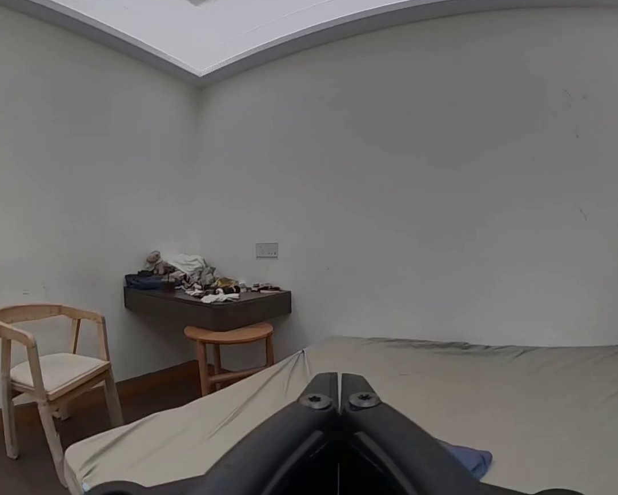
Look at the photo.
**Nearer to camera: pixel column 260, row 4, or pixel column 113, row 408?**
pixel column 113, row 408

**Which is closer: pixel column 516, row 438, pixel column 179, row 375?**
pixel column 516, row 438

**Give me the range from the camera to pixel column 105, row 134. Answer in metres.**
1.80

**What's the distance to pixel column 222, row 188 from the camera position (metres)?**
2.29

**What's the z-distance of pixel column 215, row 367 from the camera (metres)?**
1.72

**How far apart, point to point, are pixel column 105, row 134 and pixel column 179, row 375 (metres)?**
1.77

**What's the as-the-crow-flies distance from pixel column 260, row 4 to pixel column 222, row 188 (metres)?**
1.37

